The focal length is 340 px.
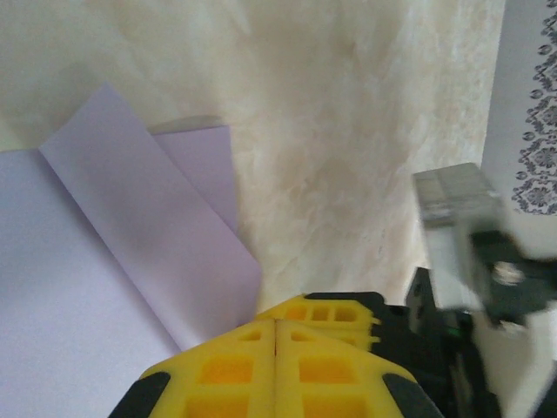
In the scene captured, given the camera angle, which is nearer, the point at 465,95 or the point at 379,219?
the point at 379,219

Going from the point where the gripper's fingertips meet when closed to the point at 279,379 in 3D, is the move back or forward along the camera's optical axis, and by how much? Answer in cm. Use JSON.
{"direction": "back", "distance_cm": 3.1}

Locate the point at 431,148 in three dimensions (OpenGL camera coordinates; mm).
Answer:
(152, 61, -326)

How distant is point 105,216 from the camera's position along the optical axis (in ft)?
0.344

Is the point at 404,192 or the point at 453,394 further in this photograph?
the point at 404,192

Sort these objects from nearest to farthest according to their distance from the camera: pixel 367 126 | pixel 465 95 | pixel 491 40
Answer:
1. pixel 367 126
2. pixel 465 95
3. pixel 491 40

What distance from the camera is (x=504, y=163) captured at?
0.533 m

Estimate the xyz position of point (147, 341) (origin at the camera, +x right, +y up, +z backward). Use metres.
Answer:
(-0.048, -0.049, -0.130)

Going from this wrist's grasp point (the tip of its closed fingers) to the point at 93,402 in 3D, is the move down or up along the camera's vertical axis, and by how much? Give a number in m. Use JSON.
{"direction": "down", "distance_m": 0.032}

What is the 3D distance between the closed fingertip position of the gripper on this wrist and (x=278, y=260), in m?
0.088

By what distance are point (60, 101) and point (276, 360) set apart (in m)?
0.089

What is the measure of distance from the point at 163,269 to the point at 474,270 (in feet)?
0.323

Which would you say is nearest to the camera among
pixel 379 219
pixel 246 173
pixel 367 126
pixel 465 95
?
pixel 246 173

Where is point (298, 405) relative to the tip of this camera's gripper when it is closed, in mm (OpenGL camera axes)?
(3, 3, 38)

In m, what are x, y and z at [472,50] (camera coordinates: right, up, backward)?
(0.218, 0.176, -0.370)

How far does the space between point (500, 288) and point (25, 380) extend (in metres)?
0.140

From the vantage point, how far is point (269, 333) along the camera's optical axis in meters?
0.082

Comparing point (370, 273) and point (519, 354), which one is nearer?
point (519, 354)

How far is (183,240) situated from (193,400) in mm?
70

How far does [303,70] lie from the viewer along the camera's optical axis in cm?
16.9

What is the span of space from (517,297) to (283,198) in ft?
0.350

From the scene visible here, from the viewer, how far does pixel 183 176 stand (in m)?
0.121

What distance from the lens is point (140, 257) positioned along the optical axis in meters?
0.113

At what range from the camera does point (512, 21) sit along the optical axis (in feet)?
1.615

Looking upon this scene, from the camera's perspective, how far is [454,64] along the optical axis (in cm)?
33.6

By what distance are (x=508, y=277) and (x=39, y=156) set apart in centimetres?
13.3

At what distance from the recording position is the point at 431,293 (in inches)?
6.20
